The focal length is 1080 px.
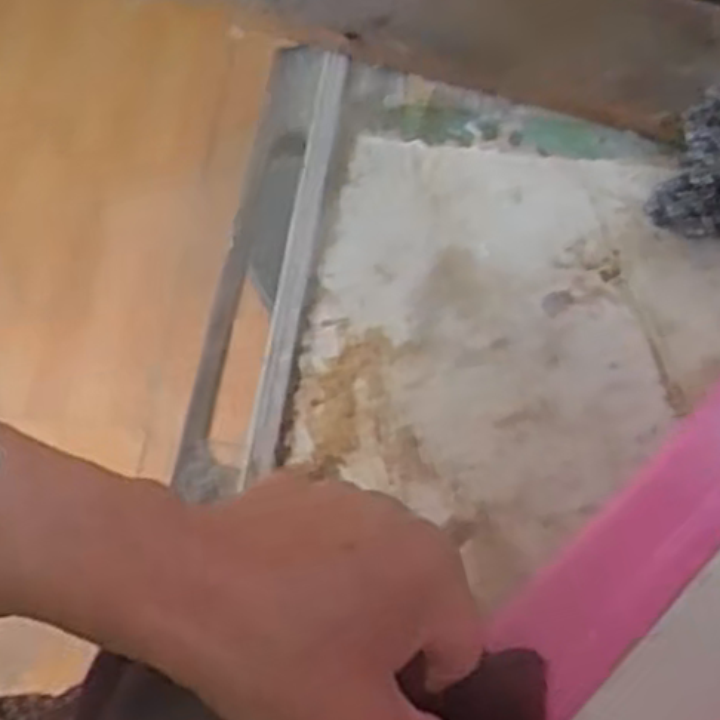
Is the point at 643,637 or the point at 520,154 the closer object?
the point at 643,637

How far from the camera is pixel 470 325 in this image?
1.590 ft

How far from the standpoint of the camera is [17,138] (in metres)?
1.62

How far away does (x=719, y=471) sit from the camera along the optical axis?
0.40 m

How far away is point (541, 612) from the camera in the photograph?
0.37 meters

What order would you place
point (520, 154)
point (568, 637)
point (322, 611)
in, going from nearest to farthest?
point (322, 611), point (568, 637), point (520, 154)

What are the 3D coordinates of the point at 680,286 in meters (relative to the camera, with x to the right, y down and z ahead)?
(0.145, -0.034, 0.497)

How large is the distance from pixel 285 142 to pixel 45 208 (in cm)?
120.6

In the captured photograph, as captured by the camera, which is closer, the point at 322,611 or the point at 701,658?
the point at 322,611

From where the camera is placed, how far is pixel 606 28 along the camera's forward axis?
546 millimetres

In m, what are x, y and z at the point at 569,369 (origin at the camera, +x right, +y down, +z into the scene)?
(0.091, 0.004, 0.478)

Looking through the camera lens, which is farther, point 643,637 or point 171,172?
point 171,172

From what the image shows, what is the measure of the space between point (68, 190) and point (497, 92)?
1239 millimetres

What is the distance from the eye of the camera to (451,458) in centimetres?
45.5

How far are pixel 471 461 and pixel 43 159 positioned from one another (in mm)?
1338

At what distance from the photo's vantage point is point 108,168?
1.64 metres

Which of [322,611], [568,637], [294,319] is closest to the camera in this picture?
[322,611]

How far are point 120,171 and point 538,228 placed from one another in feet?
4.07

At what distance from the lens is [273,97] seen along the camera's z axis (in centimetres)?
56.1

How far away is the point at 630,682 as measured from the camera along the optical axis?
363 millimetres

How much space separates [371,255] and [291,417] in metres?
0.09

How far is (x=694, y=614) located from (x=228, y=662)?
0.551 feet

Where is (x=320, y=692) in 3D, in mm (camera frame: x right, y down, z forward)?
(-11, 88, 296)
